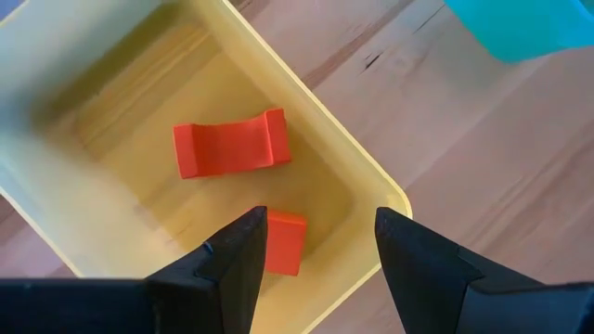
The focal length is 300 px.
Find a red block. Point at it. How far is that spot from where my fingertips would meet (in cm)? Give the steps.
Where the fingertips would meet: pixel (326, 222), depth ≈ 11.0 cm
Red block: pixel (234, 147), depth ≈ 16.8 cm
Ahead = object depth - fingertip depth = 16.8 - 11.0 = 5.8 cm
Right of the fingertips ≈ -4.6 cm
Down from the fingertips ≈ -3.1 cm
Total distance = sqrt(ahead^2 + right^2 + down^2) = sqrt(5.8^2 + (-4.6)^2 + (-3.1)^2) = 8.0 cm
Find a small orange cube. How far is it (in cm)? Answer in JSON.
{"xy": [285, 241], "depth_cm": 16.2}
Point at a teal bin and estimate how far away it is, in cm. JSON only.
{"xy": [524, 29], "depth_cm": 16.1}
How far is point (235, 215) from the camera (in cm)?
19.3
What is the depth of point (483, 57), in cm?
19.6
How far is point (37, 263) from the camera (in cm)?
18.9
